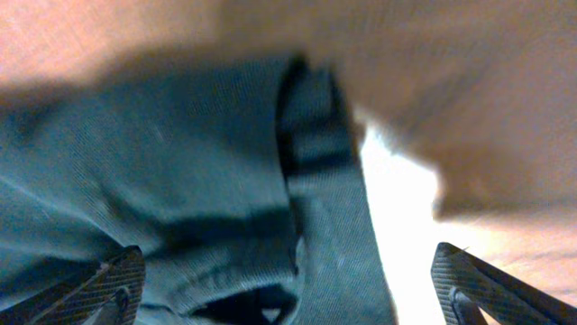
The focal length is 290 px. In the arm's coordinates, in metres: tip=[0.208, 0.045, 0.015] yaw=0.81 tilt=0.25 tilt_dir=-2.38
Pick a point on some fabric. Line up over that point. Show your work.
Fabric: at (191, 165)
Where the gripper would land: (293, 245)
Offset right in the picture ~ -0.037 m
Offset up in the picture ~ 0.027 m
Picture right, in the arm's axes = (cos(yaw), sin(yaw)) = (cos(0.81), sin(0.81)) = (0.689, 0.724)
Picture up, in the arm's axes = (-sin(yaw), cos(yaw)) = (-0.724, 0.689)
Move = offset right * picture right + offset up * picture up = -0.037 * (0.689, 0.724) + 0.027 * (-0.724, 0.689) = (-0.045, -0.008) m
New position = tip + move = (0.208, 0.045) + (-0.045, -0.008) = (0.163, 0.037) m
Length of the move = sqrt((-0.045)**2 + (-0.008)**2) = 0.046 m
Lined up to begin with (within 0.02 m)? 0.046 >= 0.02, so no
